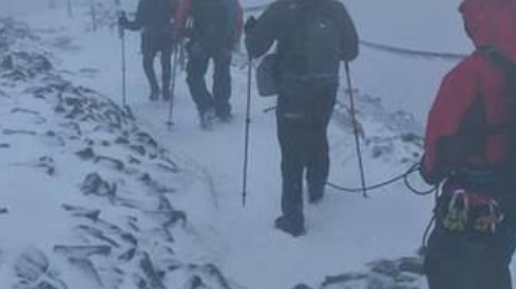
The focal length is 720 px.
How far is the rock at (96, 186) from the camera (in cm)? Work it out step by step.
Edges: (80, 183), (116, 192)
True size ≈ 35.8 cm
Apparent size = sqrt((116 - 80)^2 + (192 - 183)^2) = 37 px
Distance = focal length * true size / apparent size = 720 * 35.8 / 37 = 696.6 cm
